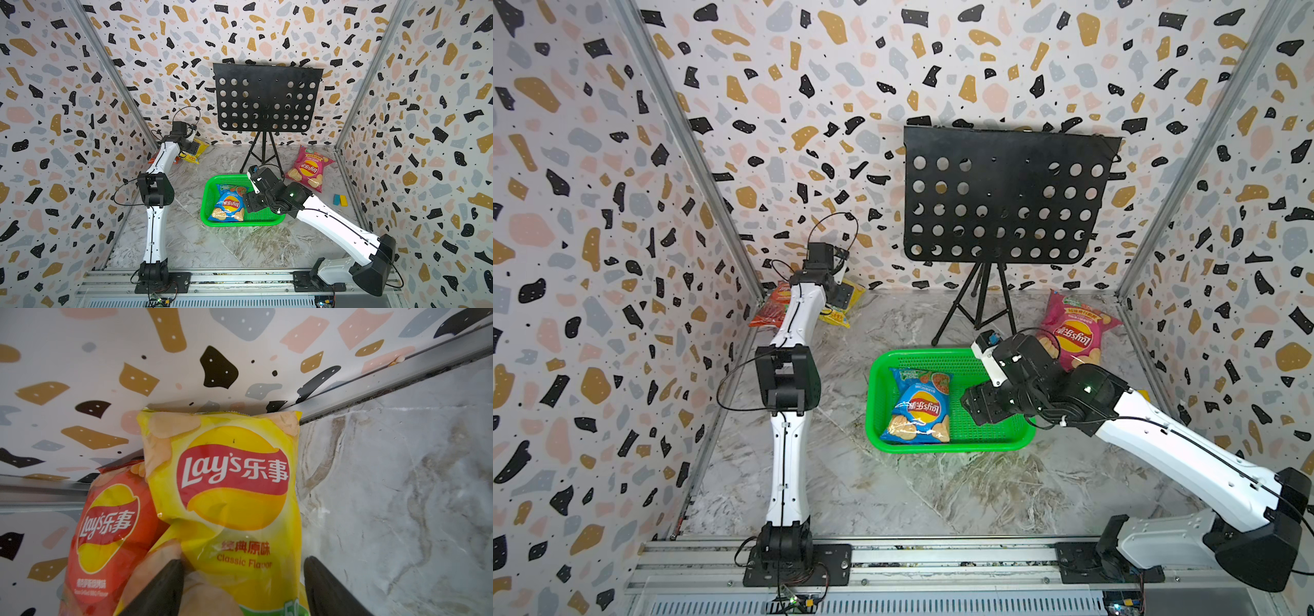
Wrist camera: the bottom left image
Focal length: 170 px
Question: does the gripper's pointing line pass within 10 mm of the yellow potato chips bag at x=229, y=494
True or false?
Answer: False.

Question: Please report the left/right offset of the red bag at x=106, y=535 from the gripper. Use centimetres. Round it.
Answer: Looks like 13 cm to the left.

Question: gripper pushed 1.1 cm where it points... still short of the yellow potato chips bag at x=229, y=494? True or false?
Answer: True.

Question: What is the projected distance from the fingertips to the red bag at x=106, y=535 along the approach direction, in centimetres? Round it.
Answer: About 5 cm.

